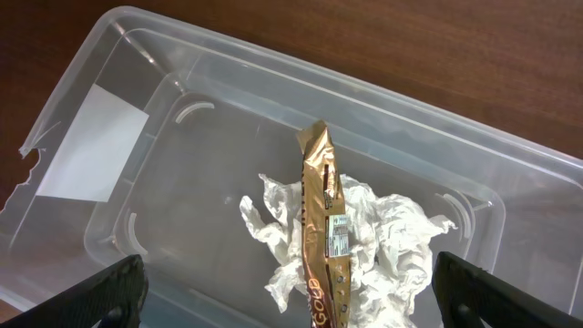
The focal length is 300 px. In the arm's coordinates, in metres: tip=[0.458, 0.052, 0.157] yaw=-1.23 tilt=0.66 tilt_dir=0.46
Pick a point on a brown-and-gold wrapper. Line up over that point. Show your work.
Brown-and-gold wrapper: pixel (324, 229)
Where the gripper would land: (304, 245)
Offset right in the picture ≈ 0.015 m
Offset up in the picture ≈ 0.012 m
Picture right, in the arm's axes = (cos(yaw), sin(yaw)) = (cos(-1.23), sin(-1.23)) = (0.334, -0.942)
Picture up, in the arm's axes = (-sin(yaw), cos(yaw)) = (0.942, 0.334)
Move = offset right * picture right + offset up * picture up = 0.015 * (0.334, -0.942) + 0.012 * (0.942, 0.334) = (0.016, -0.010) m
Goal = tip + move = (0.458, 0.052) + (0.016, -0.010) = (0.474, 0.042) m
Distance to move = sqrt(0.016^2 + (-0.010)^2) = 0.019 m
Already lined up (within 0.02 m)? 0.019 < 0.02, so yes
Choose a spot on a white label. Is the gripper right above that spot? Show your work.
White label: pixel (339, 249)
Where the gripper would land: (304, 245)
Offset right in the picture ≈ 0.025 m
Offset up in the picture ≈ -0.002 m
Picture right, in the arm's axes = (cos(yaw), sin(yaw)) = (cos(-1.23), sin(-1.23)) = (0.334, -0.942)
Picture up, in the arm's axes = (-sin(yaw), cos(yaw)) = (0.942, 0.334)
Move = offset right * picture right + offset up * picture up = 0.025 * (0.334, -0.942) + (-0.002) * (0.942, 0.334) = (0.006, -0.024) m
Goal = tip + move = (0.458, 0.052) + (0.006, -0.024) = (0.464, 0.028) m
Distance to move = sqrt(0.006^2 + (-0.024)^2) = 0.025 m
Lined up (within 0.02 m)? 0.025 >= 0.02, so no
